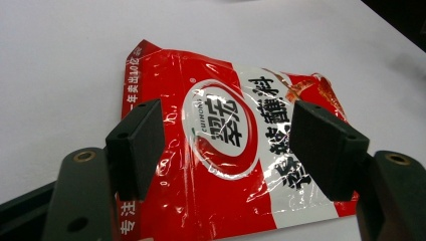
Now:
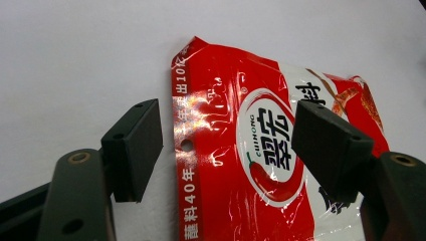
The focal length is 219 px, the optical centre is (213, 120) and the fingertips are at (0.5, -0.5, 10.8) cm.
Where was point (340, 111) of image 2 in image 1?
[294, 98]
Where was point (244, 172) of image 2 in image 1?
[189, 144]
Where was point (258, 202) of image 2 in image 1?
[205, 173]
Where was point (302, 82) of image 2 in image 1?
[255, 77]
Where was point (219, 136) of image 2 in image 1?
[165, 115]
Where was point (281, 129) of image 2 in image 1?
[230, 110]
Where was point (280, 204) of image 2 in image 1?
[232, 177]
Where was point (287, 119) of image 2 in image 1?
[237, 104]
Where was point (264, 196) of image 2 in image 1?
[211, 167]
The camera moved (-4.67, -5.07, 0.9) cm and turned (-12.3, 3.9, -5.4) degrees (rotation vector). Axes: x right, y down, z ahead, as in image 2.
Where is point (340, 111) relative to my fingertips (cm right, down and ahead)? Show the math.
Same point in image 1: (294, 98)
Lens distortion: small
With the camera's turn undone = (294, 98) rotated by (12.3, -3.9, 5.4) degrees = (284, 57)
Disparity in x = 284 - 340 = -56 px
Pixels from centre = 284 - 213 = 71 px
Depth = (focal length · move right - pixels from centre · move ahead) / disparity = (219 · (-4.67) - 71 · 0.9) / (-56) = (-1022.73 - 63.9) / (-56) = -1086.63 / (-56) = 19.4 cm
Right of the camera = (x - centre x) · depth / focal length = (340 - 213) · 19.4 / 219 = 11.3 cm
Down from the camera = (y - centre y) · depth / focal length = (111 - 120) · 19.4 / 219 = -0.8 cm
Offset = (right, down, depth) - fingertips = (11.3, -0.8, 19.4) - (0.5, -0.5, 10.8) = (10.8, -0.3, 8.6) cm
Would closing now pinch that exact spot? no
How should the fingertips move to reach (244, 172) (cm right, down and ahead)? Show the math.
Same point in image 1: (189, 144)
Lens distortion: small
With the camera's turn undone = (189, 144) rotated by (12.3, -3.9, 5.4) degrees = (174, 94)
Disparity in y = 94 - 172 = -78 px
Pixels from centre = 94 - 120 = -26 px
Depth = (focal length · move down - pixels from centre · move ahead) / disparity = (219 · (-5.07) - (-26) · 0.9) / (-78) = (-1110.33 - (-23.4)) / (-78) = -1086.93 / (-78) = 13.9 cm
Right of the camera = (x - centre x) · depth / focal length = (244 - 213) · 13.9 / 219 = 2.0 cm
Down from the camera = (y - centre y) · depth / focal length = (172 - 120) · 13.9 / 219 = 3.3 cm
Offset = (right, down, depth) - fingertips = (2.0, 3.3, 13.9) - (0.5, -0.5, 10.8) = (1.5, 3.8, 3.1) cm
Would closing now pinch that exact spot? no
